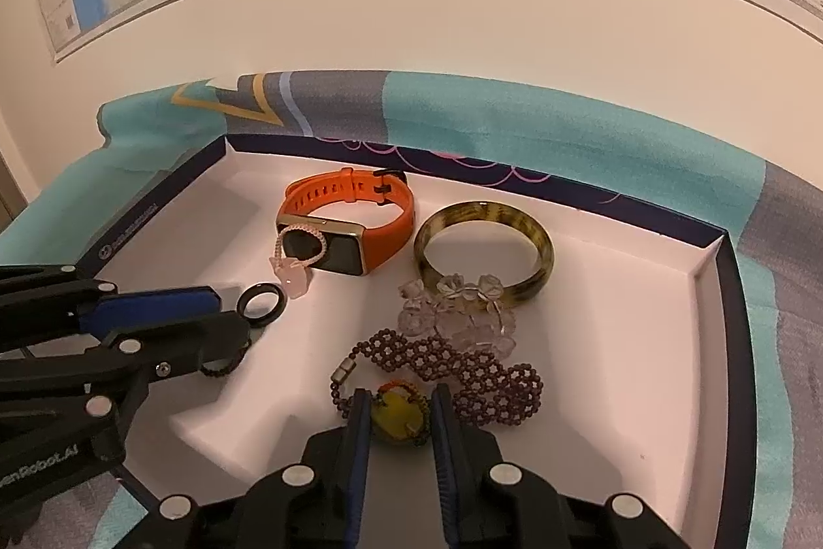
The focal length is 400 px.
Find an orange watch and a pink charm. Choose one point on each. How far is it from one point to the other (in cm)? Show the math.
Orange watch: pixel (357, 249), depth ≈ 16.3 cm
Pink charm: pixel (292, 272), depth ≈ 17.1 cm
Offset in the image plane ≈ 3.1 cm
Depth offset = 17.1 - 16.3 = 0.8 cm
Straight-line distance = √(offset in the image plane² + depth offset²) = √(3.1² + 0.8²) = 3.2 cm
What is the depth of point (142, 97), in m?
0.347
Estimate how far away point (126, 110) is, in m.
0.360
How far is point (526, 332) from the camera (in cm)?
15.0
